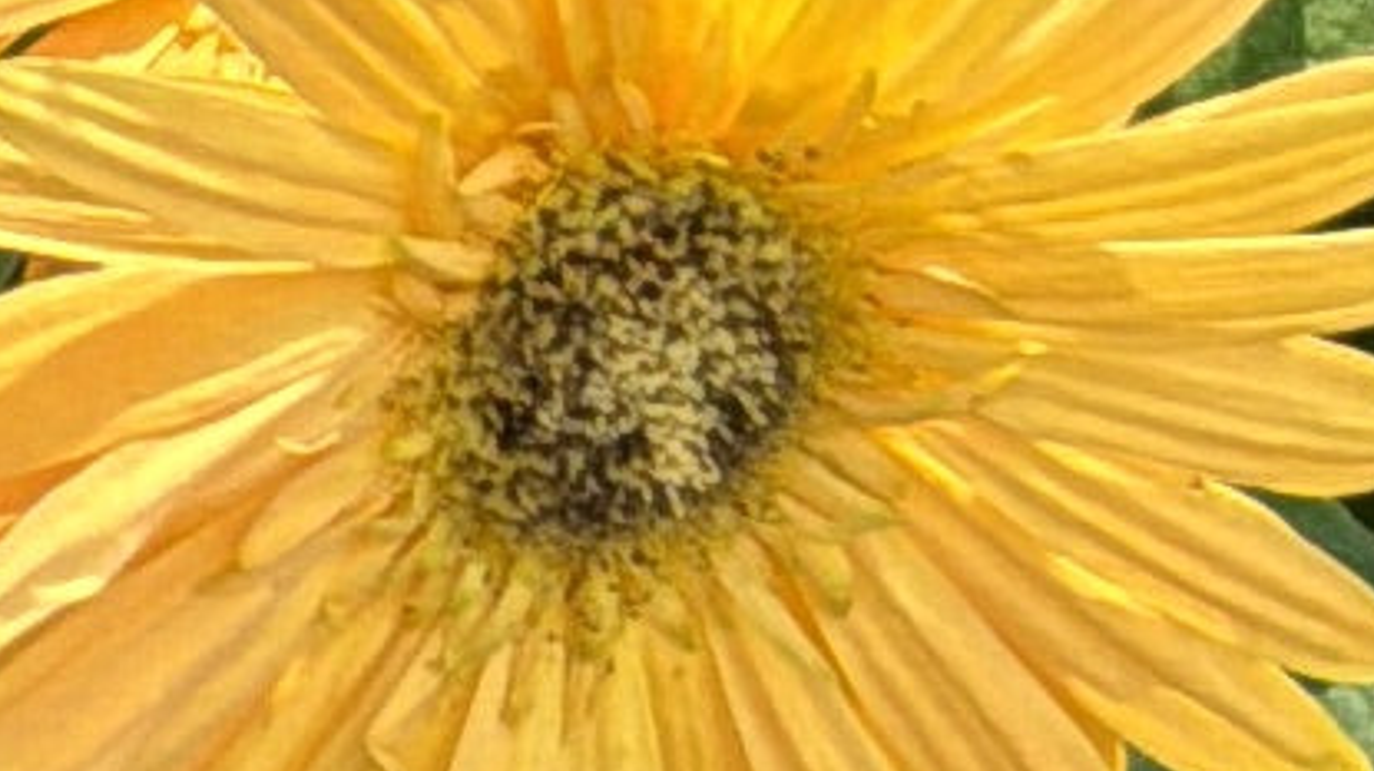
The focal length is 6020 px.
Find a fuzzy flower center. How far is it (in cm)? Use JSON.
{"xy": [624, 362], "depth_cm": 31.9}
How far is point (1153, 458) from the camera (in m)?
0.310
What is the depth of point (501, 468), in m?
0.320
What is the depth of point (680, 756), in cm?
32.4
